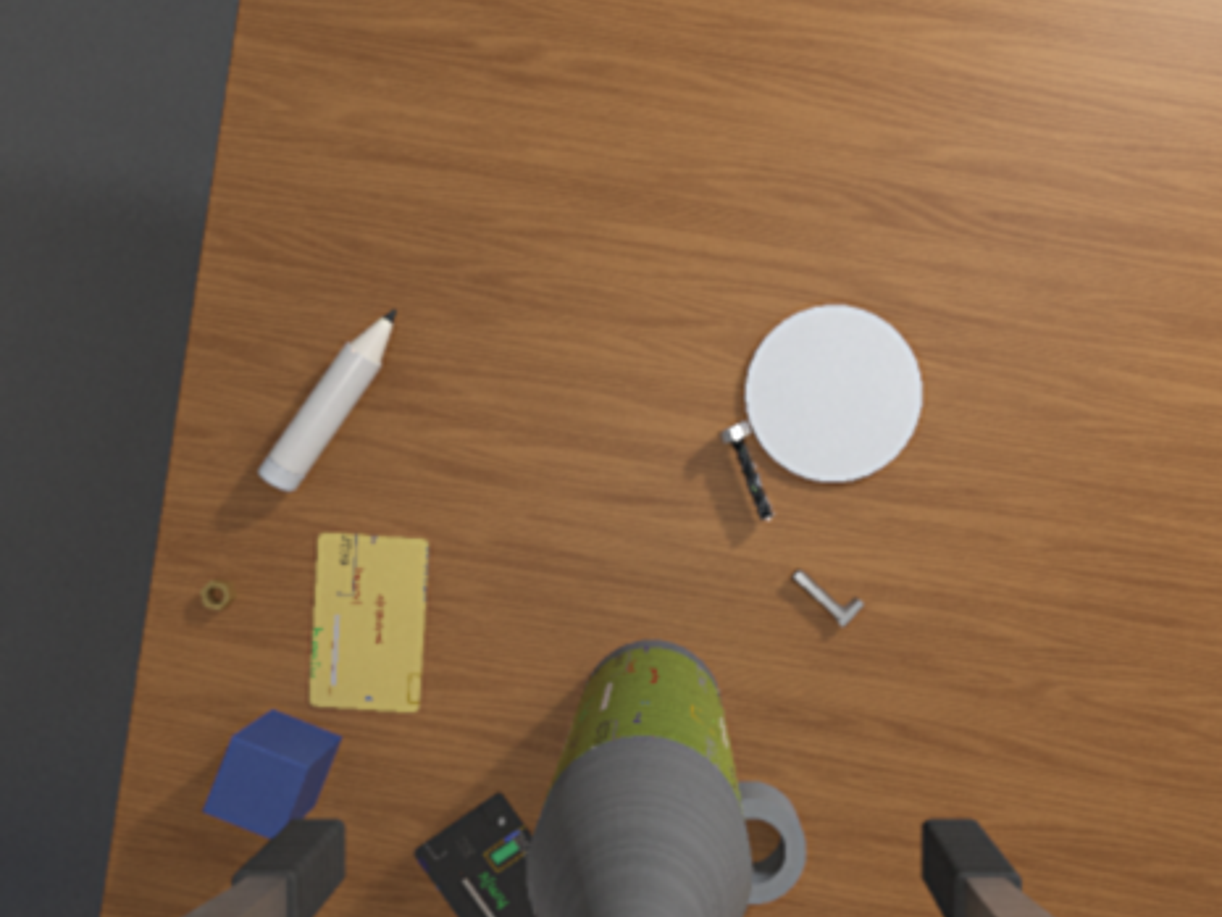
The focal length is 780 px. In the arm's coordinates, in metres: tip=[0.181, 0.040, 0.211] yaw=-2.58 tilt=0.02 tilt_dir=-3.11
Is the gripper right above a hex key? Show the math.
Hex key: pixel (826, 597)
Going straight down, the gripper lands at: (657, 586)
Offset right in the image ≈ 0.082 m
Offset up in the image ≈ -0.005 m
Image right, in the arm's axes = (cos(yaw), sin(yaw)) = (cos(-2.58), sin(-2.58)) = (-0.846, -0.533)
Image up, in the arm's axes = (-sin(yaw), cos(yaw)) = (0.533, -0.846)
Move = offset right × image right + offset up × image up = 0.082 × (-0.846, -0.533) + (-0.005) × (0.533, -0.846) = (-0.072, -0.039) m
Goal = tip + move = (0.181, 0.040) + (-0.072, -0.039) = (0.109, 0.001) m
Distance to move = √((-0.072)² + (-0.039)²) = 0.082 m
Lined up (within 0.02 m)? 0.082 ≥ 0.02, so no
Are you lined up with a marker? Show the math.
Marker: pixel (327, 408)
Going straight down, the gripper lands at: (657, 586)
Offset right in the image ≈ -0.153 m
Offset up in the image ≈ 0.087 m
Image right, in the arm's axes = (cos(yaw), sin(yaw)) = (cos(-2.58), sin(-2.58)) = (-0.846, -0.533)
Image up, in the arm's axes = (-sin(yaw), cos(yaw)) = (0.533, -0.846)
Move = offset right × image right + offset up × image up = -0.153 × (-0.846, -0.533) + 0.087 × (0.533, -0.846) = (0.176, 0.008) m
Goal = tip + move = (0.181, 0.040) + (0.176, 0.008) = (0.357, 0.048) m
Distance to move = √(0.176² + 0.008²) = 0.176 m
Lined up (within 0.02 m)? 0.176 ≥ 0.02, so no
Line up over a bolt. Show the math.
Bolt: pixel (747, 466)
Going straight down, the gripper lands at: (657, 586)
Offset right in the image ≈ 0.044 m
Offset up in the image ≈ 0.059 m
Image right, in the arm's axes = (cos(yaw), sin(yaw)) = (cos(-2.58), sin(-2.58)) = (-0.846, -0.533)
Image up, in the arm's axes = (-sin(yaw), cos(yaw)) = (0.533, -0.846)
Move = offset right × image right + offset up × image up = 0.044 × (-0.846, -0.533) + 0.059 × (0.533, -0.846) = (-0.006, -0.073) m
Goal = tip + move = (0.181, 0.040) + (-0.006, -0.073) = (0.175, -0.033) m
Distance to move = √((-0.006)² + (-0.073)²) = 0.073 m
Lined up already (within 0.02 m)? 0.073 ≥ 0.02, so no
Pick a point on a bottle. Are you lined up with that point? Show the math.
Bottle: pixel (642, 818)
Going straight down, the gripper lands at: (657, 586)
Offset right in the image ≈ -0.001 m
Offset up in the image ≈ -0.036 m
Image right, in the arm's axes = (cos(yaw), sin(yaw)) = (cos(-2.58), sin(-2.58)) = (-0.846, -0.533)
Image up, in the arm's axes = (-sin(yaw), cos(yaw)) = (0.533, -0.846)
Move = offset right × image right + offset up × image up = -0.001 × (-0.846, -0.533) + (-0.036) × (0.533, -0.846) = (-0.018, 0.031) m
Goal = tip + move = (0.181, 0.040) + (-0.018, 0.031) = (0.163, 0.071) m
Distance to move = √((-0.018)² + 0.031²) = 0.036 m
Lined up (within 0.02 m)? 0.036 ≥ 0.02, so no
